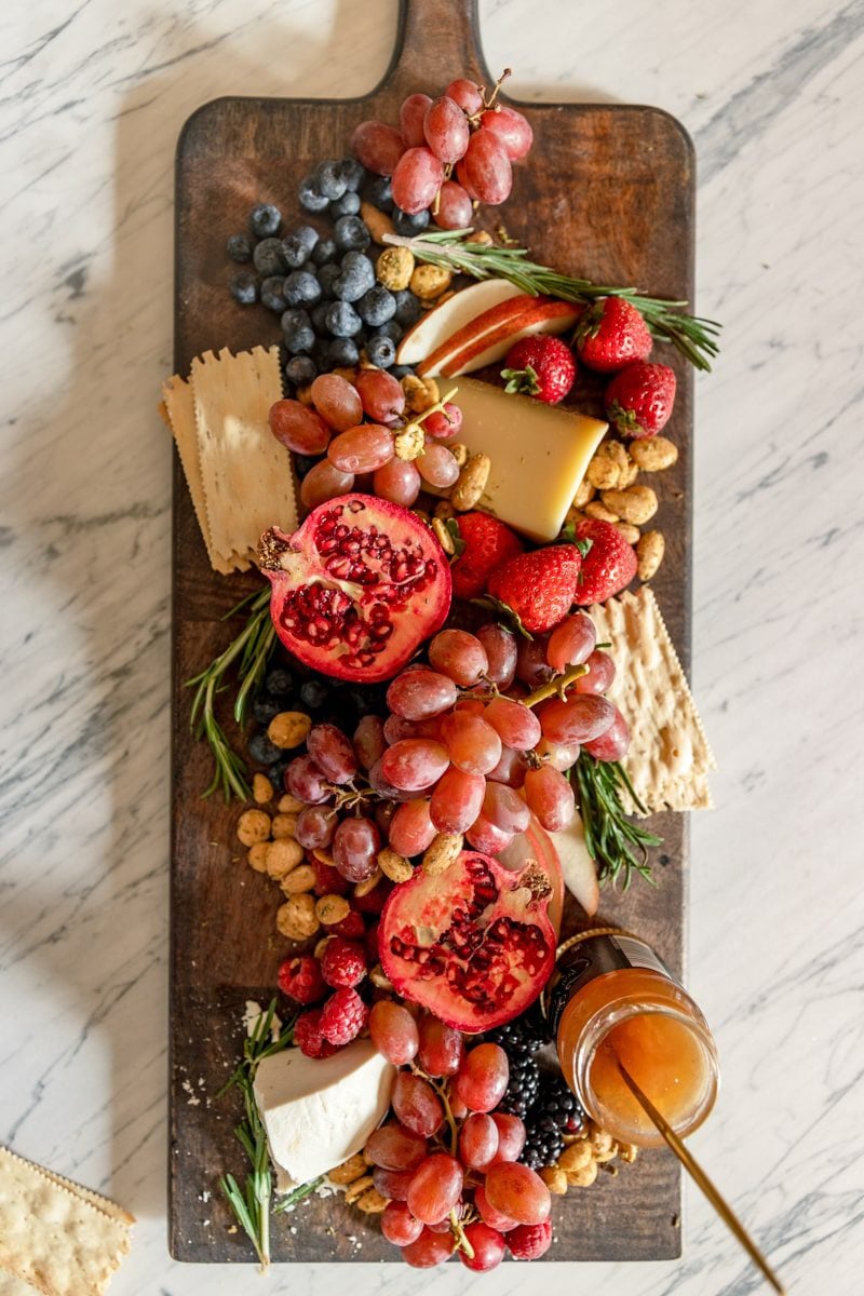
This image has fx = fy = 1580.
1. I want to know how far the pomegranate half at (356, 588) is from the camera.
638 mm
2. Find the depth of the honey jar at (630, 1038).
624 mm
3. what is distance of the rosemary sprig at (564, 286) to the camera
668 mm
4. Give the depth of the square cracker at (655, 705) relative to the camera.
673 mm
5. How far apart, point to point, are point (639, 925) and the square cracker at (655, 705)?
96 mm
6. Work out how far the yellow cheese wedge at (527, 455) is from the rosemary sprig at (564, 286).
76 mm
7. Estimate how far from the lens the yellow cheese wedge at (527, 455) is.
656 mm
